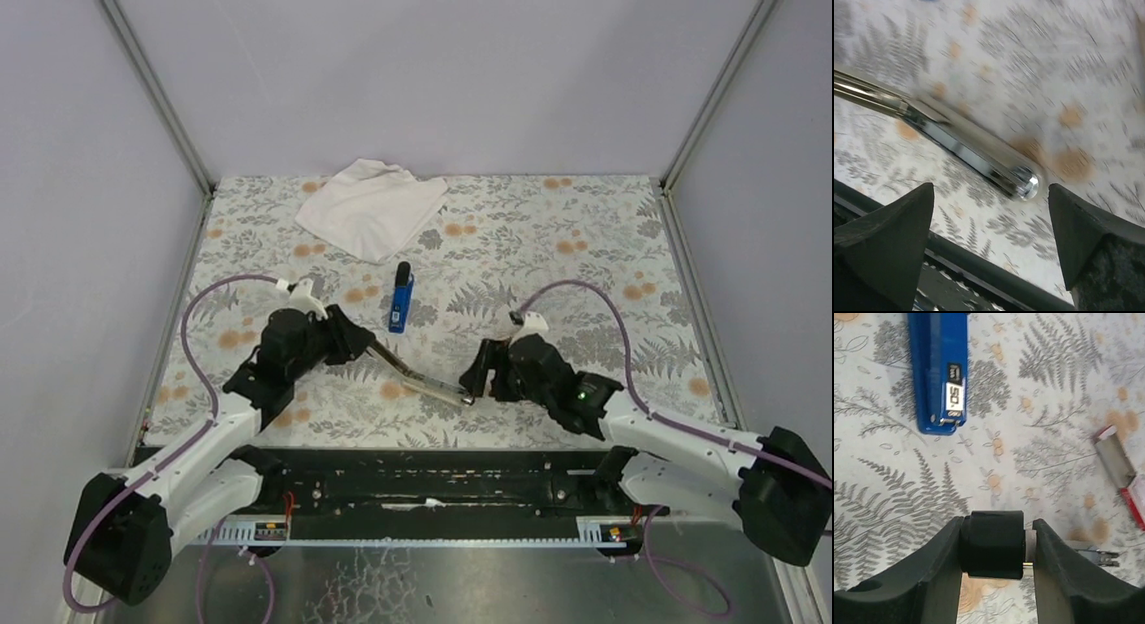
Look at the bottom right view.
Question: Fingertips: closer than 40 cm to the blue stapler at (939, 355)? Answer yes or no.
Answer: Yes

